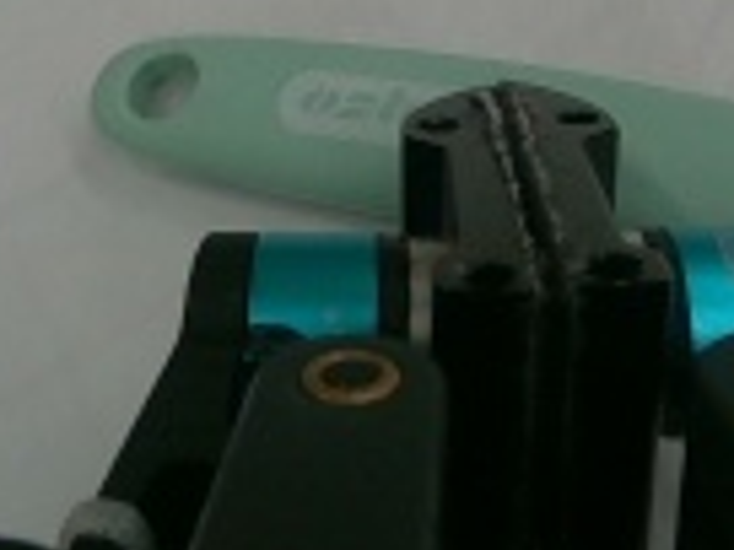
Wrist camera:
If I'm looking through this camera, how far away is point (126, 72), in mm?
about 120 mm
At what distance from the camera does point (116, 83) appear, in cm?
about 12.1 cm
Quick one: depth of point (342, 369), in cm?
about 6.7 cm
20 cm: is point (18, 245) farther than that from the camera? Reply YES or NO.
NO
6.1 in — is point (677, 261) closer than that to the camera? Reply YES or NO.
YES
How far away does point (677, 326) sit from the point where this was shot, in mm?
about 74 mm
